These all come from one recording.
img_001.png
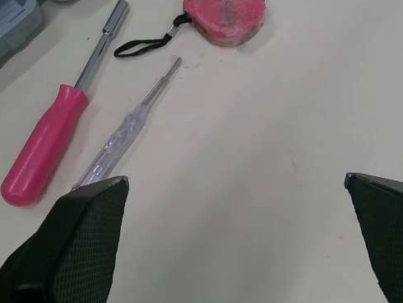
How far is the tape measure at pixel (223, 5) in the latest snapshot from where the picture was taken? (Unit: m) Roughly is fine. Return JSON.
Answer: {"answer_m": 0.25}
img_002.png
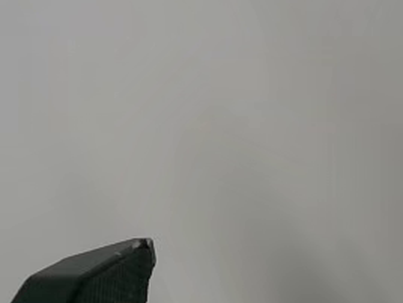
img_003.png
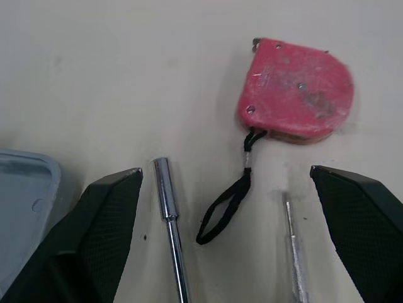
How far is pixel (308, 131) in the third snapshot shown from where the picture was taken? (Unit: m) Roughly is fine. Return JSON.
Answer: {"answer_m": 0.12}
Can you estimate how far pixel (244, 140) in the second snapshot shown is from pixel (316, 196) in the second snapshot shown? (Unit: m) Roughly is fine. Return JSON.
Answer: {"answer_m": 0.03}
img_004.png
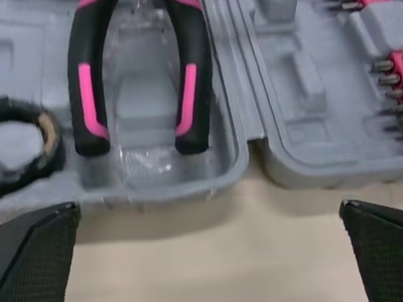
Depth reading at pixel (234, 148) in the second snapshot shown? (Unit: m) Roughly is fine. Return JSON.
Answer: {"answer_m": 0.18}
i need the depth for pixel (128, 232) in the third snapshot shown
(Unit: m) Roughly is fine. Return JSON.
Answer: {"answer_m": 0.08}
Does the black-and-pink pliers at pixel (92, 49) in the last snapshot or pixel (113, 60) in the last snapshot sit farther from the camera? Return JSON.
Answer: {"answer": "pixel (113, 60) in the last snapshot"}
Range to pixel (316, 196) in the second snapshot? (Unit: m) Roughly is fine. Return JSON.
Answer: {"answer_m": 0.17}
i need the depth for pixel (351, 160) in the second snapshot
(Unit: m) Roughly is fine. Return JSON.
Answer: {"answer_m": 0.17}
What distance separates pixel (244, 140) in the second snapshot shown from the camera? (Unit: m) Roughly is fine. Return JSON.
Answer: {"answer_m": 0.18}
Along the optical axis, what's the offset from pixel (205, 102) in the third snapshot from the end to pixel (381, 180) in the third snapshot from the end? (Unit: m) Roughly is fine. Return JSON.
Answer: {"answer_m": -0.03}
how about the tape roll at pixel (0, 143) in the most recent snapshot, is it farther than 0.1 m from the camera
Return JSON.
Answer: {"answer": true}
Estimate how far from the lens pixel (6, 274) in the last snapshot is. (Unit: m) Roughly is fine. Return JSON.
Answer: {"answer_m": 0.06}
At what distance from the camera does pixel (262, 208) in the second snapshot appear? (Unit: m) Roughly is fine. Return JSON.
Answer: {"answer_m": 0.17}
